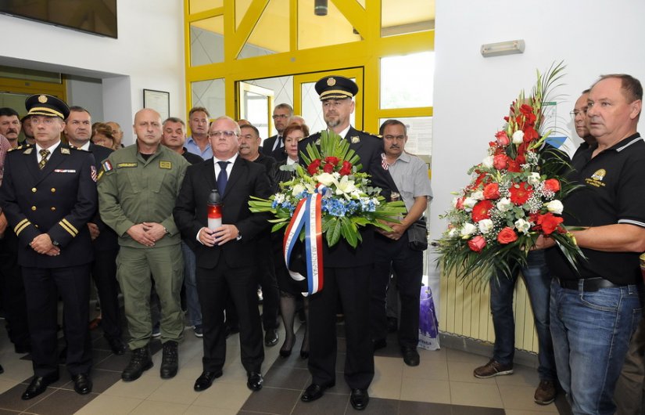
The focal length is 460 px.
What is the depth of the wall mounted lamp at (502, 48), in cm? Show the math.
Edge pixels: (480, 51), (525, 46)
True size ≈ 31.9 cm
Size in pixels = √((525 − 480)² + (51 − 46)²) = 45 px
Depth = focal length × true size ÷ size in pixels = 460 × 31.9 ÷ 45 = 326.1 cm
